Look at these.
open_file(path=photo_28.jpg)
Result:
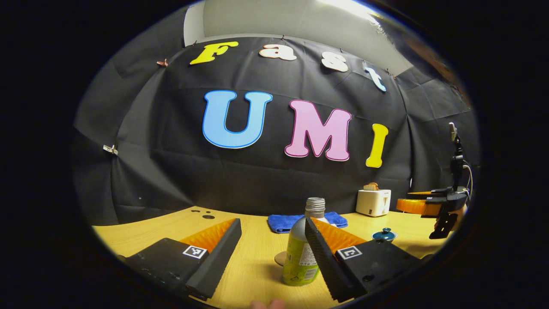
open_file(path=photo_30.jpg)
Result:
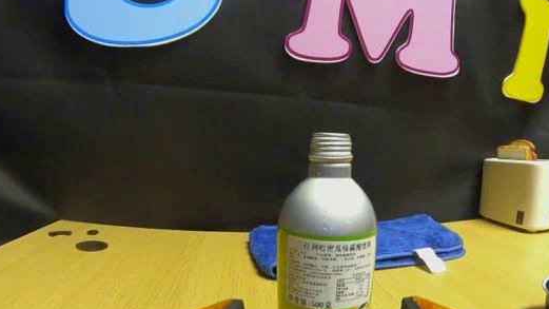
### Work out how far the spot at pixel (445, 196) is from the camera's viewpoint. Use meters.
about 0.679 metres

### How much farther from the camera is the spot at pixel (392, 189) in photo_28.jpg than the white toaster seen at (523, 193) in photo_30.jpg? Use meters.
0.159 metres

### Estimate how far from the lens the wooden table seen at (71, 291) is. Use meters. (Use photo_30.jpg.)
about 0.300 metres

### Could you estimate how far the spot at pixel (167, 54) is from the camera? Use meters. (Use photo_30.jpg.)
about 0.525 metres

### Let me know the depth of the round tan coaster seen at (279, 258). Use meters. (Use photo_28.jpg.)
about 0.242 metres

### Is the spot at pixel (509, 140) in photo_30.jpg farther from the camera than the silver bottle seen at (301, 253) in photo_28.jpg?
yep

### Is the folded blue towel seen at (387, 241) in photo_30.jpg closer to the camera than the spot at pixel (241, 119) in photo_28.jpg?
yep

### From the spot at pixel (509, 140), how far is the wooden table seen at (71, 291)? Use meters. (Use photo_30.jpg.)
about 0.903 metres

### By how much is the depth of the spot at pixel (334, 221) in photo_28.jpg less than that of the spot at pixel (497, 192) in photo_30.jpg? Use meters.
0.189 metres

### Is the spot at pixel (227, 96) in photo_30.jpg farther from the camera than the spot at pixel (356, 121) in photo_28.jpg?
nope

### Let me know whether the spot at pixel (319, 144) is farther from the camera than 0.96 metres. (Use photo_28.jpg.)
nope

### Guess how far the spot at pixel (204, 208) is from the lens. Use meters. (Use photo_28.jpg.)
about 0.590 metres

